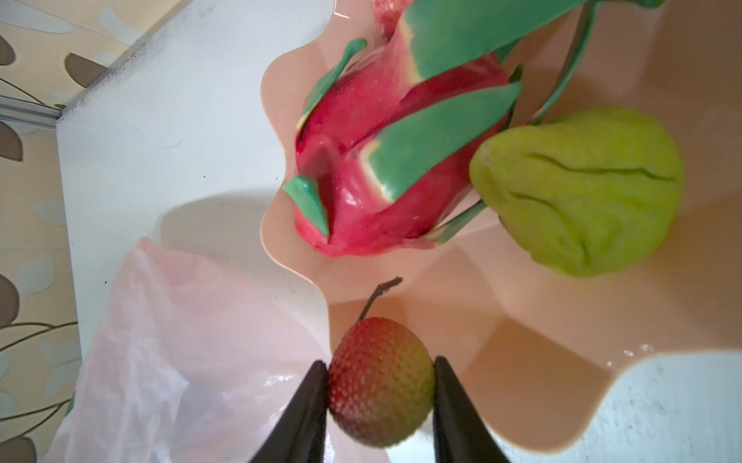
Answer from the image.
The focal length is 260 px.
Reading the picture as a north-up map, is the bumpy red fruit @ (382, 375) further south than the green leaf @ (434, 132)? Answer: yes
Hit the wrinkled green fruit @ (578, 180) sideways toward the farthest side edge of the frame. Which way is that, left or right? Answer: left
Suppose the wrinkled green fruit @ (578, 180) is pushed on its right side, camera view. Does it slide toward the green leaf? Answer: yes
